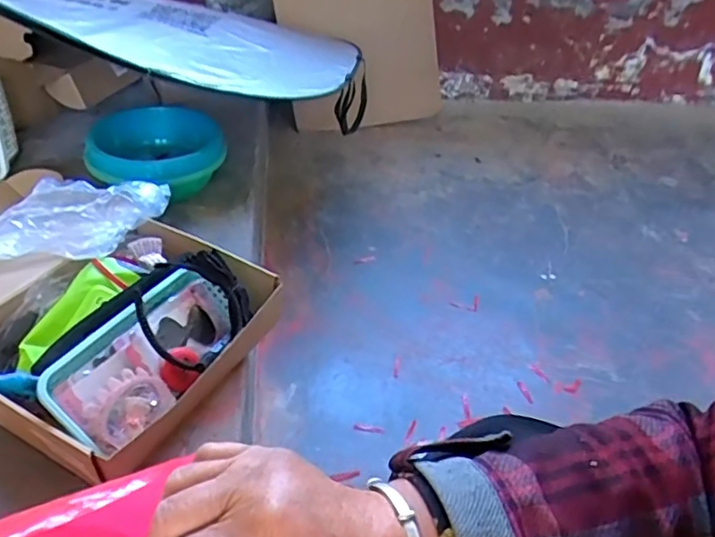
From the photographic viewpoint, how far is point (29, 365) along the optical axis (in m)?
0.695

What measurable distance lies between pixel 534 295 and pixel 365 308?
362mm

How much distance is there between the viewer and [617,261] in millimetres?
1369

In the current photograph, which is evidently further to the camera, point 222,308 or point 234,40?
point 234,40

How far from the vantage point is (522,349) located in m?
1.130

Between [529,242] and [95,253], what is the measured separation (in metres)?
0.948

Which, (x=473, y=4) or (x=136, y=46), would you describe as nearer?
(x=136, y=46)

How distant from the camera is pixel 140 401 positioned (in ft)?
2.130

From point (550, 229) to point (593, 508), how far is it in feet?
3.997

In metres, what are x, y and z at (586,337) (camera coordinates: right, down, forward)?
(0.446, 0.135, 1.168)

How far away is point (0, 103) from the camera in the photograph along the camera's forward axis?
3.585 feet

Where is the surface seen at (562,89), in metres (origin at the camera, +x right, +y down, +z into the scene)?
(0.695, -0.607, 2.030)

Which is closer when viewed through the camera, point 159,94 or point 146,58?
point 146,58

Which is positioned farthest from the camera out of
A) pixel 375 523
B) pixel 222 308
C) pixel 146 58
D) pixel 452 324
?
pixel 452 324

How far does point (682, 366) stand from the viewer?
1123 mm

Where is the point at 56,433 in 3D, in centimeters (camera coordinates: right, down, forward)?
(-30.7, 16.8, 61.1)

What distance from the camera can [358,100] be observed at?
1.492 meters

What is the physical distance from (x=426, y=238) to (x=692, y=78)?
3.858ft

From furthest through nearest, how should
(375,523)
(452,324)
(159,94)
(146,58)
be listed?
(159,94) → (452,324) → (146,58) → (375,523)

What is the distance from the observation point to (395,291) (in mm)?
1225

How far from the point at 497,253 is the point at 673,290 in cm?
37.6

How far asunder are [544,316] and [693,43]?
117.1 cm

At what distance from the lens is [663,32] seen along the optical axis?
5.798 ft
